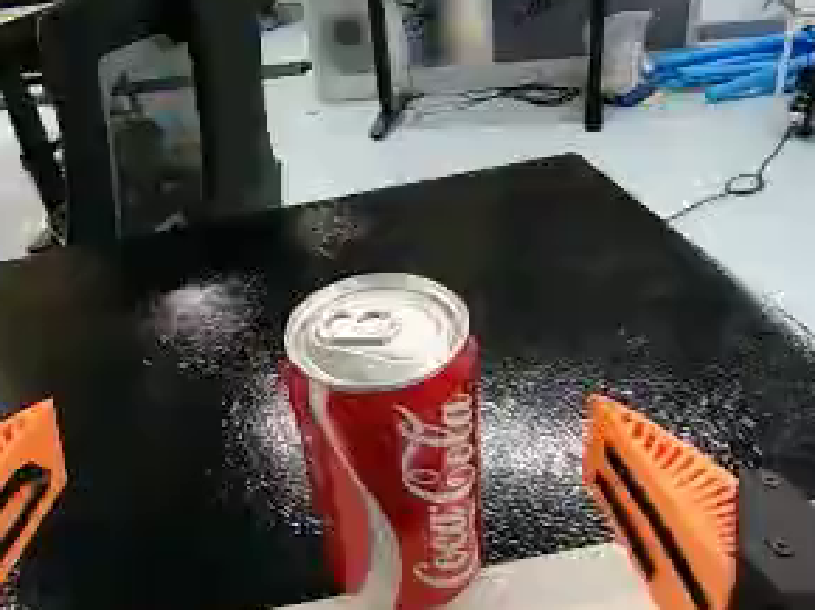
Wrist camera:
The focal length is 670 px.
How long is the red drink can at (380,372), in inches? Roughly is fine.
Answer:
4 inches
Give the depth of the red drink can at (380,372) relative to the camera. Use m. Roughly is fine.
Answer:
0.18 meters
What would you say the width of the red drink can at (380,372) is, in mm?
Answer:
51 millimeters
